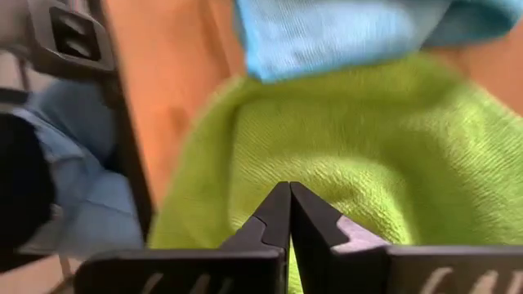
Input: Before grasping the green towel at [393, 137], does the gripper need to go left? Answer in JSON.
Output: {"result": false}
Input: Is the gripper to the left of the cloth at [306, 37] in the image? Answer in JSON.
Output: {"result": true}
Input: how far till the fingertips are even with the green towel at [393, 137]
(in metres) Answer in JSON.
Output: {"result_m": 0.038}
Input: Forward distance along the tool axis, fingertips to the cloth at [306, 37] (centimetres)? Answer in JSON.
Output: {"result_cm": 5.7}
